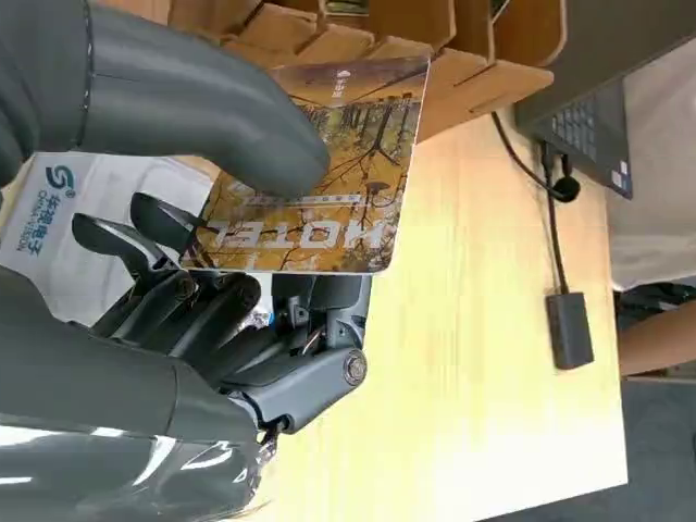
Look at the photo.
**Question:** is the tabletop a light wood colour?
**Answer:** Yes, light wood.

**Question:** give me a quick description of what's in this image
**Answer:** Dark grey robotic hands hold a hotel card with an autumn tree picture over a light wood table, with a laptop, a cable and a wooden organizer nearby.

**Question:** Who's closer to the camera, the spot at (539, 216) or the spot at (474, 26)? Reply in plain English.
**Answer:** Out of the spot at (539, 216) and the spot at (474, 26), closest to the camera is the spot at (474, 26).

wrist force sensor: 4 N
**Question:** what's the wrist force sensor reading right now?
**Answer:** 4 N

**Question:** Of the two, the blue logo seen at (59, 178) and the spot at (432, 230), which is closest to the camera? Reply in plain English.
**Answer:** Of the blue logo seen at (59, 178) and the spot at (432, 230), the lower depth value goes to the blue logo seen at (59, 178).

